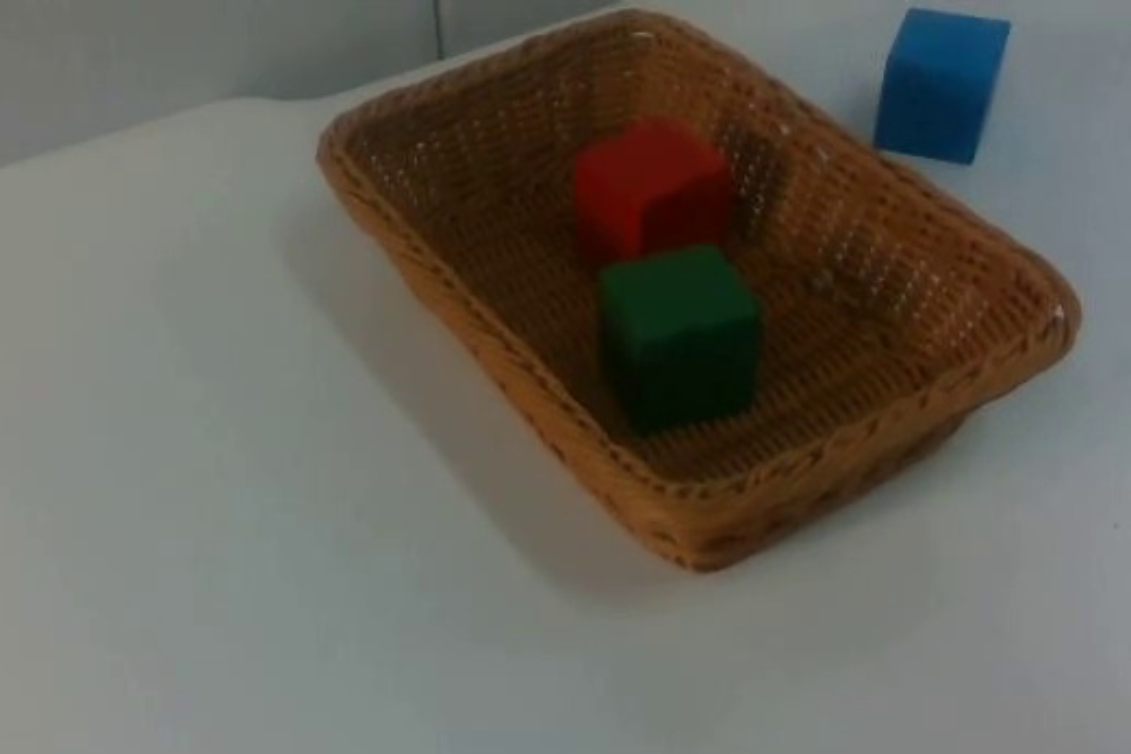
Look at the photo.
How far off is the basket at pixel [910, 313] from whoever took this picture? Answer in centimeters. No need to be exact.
54cm

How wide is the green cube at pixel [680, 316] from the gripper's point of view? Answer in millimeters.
65mm

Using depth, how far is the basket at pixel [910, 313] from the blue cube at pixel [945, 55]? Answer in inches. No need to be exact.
6in

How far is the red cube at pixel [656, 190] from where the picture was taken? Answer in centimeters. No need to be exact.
56cm

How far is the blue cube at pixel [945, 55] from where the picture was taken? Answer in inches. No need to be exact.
25in

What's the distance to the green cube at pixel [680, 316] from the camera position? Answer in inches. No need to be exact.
20in

